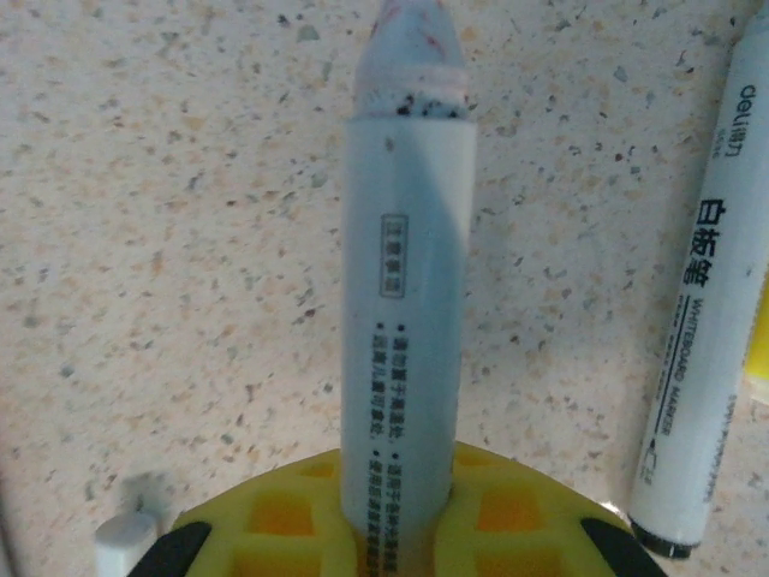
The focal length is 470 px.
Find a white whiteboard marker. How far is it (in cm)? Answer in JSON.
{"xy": [410, 132], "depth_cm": 5.4}
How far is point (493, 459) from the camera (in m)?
0.081
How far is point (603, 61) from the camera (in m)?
0.107
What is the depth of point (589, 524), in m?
0.061
